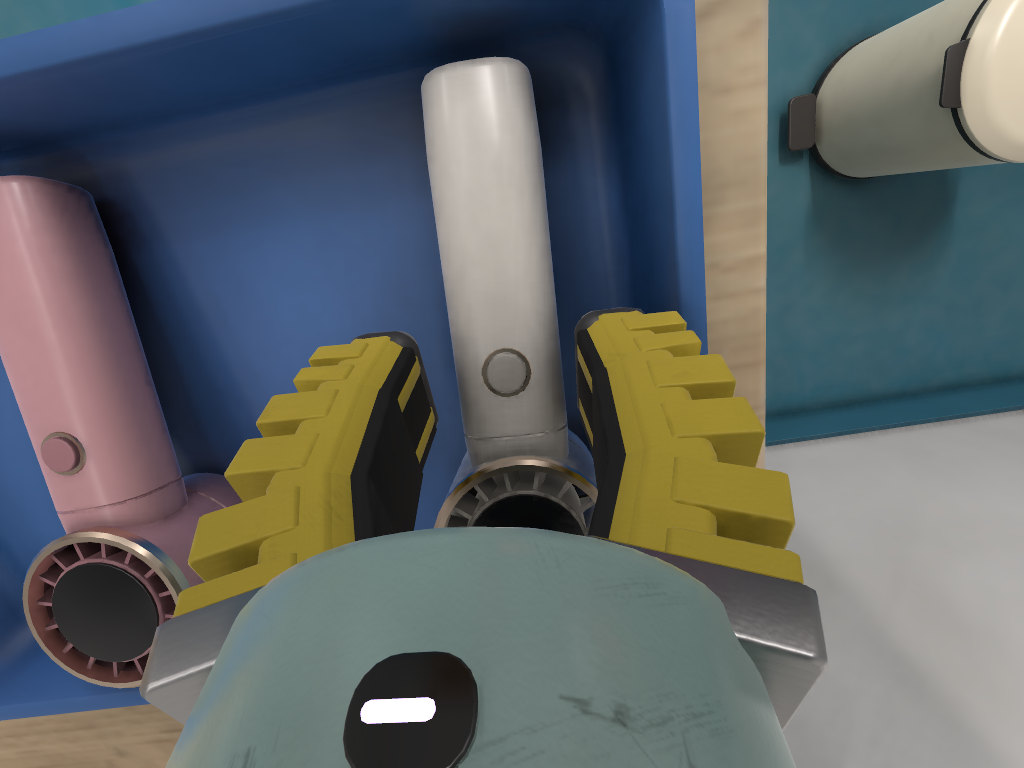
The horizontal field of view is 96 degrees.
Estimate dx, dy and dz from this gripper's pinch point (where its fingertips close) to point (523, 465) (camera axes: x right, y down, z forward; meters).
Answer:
(0.006, 0.019, 0.006)

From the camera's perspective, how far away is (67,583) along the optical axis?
139 millimetres

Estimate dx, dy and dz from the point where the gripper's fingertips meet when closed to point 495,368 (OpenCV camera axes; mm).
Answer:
(-2, -7, 4)

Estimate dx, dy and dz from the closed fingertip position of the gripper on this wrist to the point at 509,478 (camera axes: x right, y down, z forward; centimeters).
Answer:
(0.2, 2.3, 0.9)

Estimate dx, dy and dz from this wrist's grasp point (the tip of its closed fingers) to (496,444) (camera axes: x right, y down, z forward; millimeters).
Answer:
(-2, 14, 10)

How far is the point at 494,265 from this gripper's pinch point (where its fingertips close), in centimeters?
3.3

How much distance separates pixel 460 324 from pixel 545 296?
0.024m

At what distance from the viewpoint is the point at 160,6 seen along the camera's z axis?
0.101 meters

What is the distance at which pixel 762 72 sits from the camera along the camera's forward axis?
5.40 inches

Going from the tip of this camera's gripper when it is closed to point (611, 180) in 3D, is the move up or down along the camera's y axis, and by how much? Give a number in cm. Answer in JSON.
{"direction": "up", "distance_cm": 6.6}

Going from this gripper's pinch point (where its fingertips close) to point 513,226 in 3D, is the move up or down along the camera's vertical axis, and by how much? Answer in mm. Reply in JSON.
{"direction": "up", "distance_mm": 43}

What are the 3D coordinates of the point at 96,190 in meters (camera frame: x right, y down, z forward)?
(-0.135, -0.063, 0.150)

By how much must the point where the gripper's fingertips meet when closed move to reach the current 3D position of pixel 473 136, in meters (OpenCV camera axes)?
(-0.007, -0.064, -0.004)

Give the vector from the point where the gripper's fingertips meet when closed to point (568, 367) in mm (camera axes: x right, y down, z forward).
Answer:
(23, -9, 49)

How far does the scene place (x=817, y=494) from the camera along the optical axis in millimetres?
866

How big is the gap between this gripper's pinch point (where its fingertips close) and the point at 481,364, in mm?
12

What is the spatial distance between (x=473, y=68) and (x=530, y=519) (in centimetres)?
11.6

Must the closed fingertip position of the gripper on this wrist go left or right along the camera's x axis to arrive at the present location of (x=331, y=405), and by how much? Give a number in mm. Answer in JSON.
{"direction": "left", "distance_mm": 34}

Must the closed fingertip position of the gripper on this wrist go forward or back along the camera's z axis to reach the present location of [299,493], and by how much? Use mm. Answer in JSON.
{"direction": "back", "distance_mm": 42}

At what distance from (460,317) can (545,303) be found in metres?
0.023
